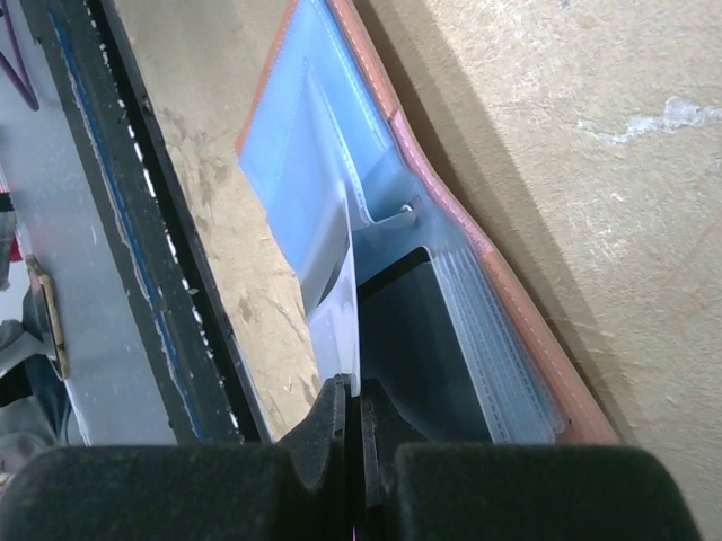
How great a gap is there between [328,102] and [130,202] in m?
0.244

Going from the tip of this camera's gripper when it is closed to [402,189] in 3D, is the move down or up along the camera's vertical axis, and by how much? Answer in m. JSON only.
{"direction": "up", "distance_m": 0.061}

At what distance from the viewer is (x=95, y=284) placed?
0.456 metres

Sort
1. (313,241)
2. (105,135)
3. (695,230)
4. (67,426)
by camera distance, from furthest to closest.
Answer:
1. (67,426)
2. (105,135)
3. (313,241)
4. (695,230)

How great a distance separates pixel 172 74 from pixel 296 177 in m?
0.129

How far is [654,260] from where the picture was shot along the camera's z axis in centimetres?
10.8

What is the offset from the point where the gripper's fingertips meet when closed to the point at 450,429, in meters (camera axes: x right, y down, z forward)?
(0.028, 0.008, -0.007)

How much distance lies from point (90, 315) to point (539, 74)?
0.509m

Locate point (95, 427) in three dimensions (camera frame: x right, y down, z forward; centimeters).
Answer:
(-34.2, 20.2, 62.2)

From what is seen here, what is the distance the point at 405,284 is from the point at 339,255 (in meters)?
0.026

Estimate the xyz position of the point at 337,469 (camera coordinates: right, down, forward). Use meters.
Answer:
(-0.003, 0.029, 0.072)

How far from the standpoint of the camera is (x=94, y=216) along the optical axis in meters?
0.409

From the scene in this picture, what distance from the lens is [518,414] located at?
12.2cm

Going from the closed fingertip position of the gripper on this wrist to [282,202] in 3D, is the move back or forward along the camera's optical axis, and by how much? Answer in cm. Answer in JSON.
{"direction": "forward", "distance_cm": 5.0}

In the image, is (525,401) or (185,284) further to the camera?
(185,284)

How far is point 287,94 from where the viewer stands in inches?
6.90

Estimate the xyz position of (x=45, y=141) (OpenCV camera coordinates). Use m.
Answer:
(-0.307, -0.126, 0.473)

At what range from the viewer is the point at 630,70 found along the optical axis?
103 mm

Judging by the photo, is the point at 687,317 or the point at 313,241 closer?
the point at 687,317

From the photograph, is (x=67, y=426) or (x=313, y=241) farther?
(x=67, y=426)

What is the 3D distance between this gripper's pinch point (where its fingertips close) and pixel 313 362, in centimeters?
8.0

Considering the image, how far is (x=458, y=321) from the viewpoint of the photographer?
131 mm

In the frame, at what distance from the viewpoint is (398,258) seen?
144mm

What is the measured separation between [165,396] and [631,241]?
357 mm

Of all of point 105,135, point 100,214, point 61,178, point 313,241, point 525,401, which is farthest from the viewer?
point 61,178

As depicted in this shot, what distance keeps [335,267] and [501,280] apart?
56 millimetres

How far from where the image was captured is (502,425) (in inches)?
4.83
